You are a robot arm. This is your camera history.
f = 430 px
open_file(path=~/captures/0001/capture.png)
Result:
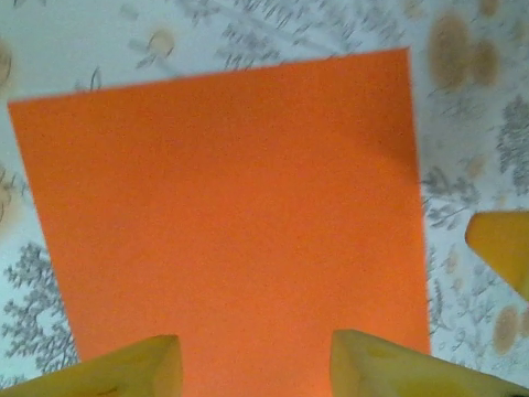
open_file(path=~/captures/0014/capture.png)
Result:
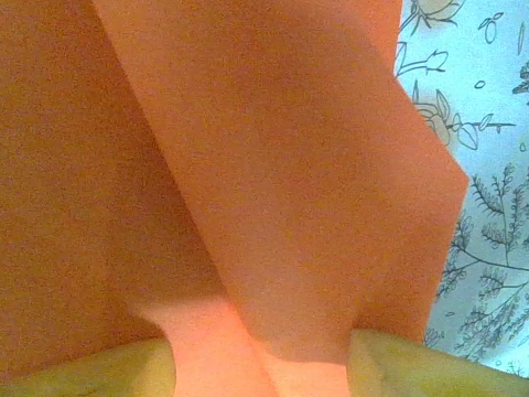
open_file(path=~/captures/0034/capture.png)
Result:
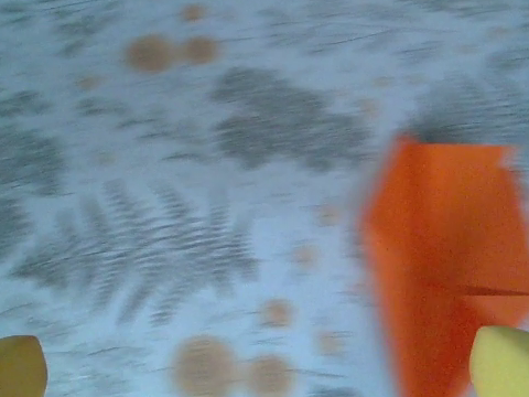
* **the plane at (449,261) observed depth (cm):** 29
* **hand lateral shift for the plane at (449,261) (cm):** 13 right
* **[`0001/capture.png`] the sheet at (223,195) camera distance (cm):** 17
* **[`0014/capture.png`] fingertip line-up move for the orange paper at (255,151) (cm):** 0 left; 4 up
